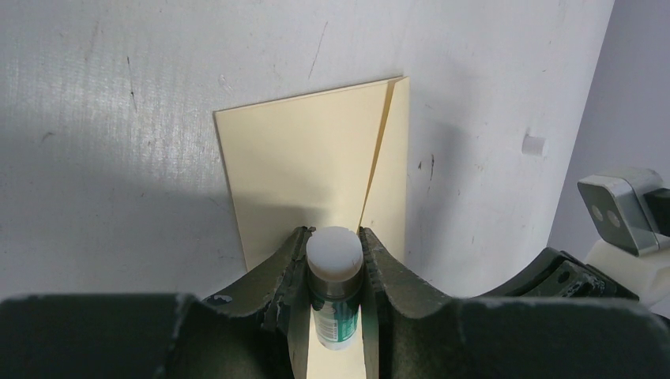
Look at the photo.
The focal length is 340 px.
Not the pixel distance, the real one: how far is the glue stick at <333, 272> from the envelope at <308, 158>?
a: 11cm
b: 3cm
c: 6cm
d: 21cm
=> c
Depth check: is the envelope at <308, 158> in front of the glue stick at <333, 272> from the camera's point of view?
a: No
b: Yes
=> a
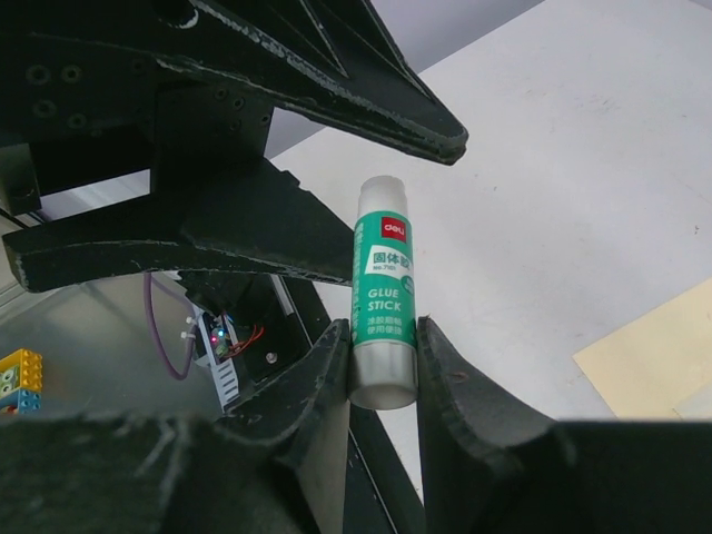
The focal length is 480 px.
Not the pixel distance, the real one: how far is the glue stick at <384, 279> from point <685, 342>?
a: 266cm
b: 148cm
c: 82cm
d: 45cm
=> d
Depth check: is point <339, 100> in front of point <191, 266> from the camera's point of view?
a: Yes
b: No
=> a
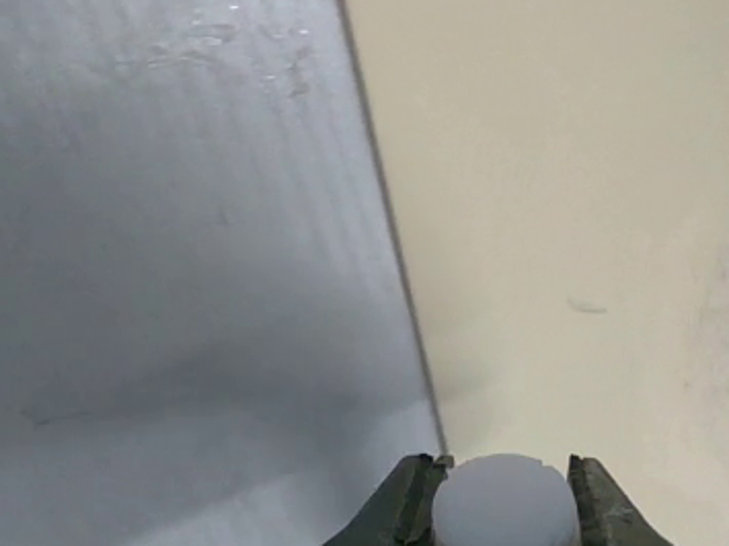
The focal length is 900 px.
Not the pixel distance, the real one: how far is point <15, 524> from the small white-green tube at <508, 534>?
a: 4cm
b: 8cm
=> b
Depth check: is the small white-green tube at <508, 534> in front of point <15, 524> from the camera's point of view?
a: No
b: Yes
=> b
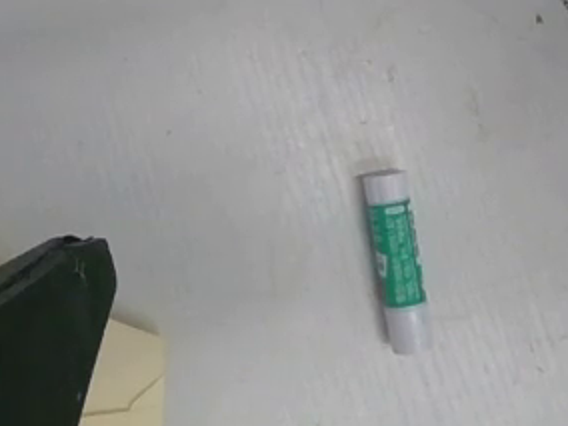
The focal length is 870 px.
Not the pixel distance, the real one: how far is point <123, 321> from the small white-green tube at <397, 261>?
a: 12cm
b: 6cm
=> a
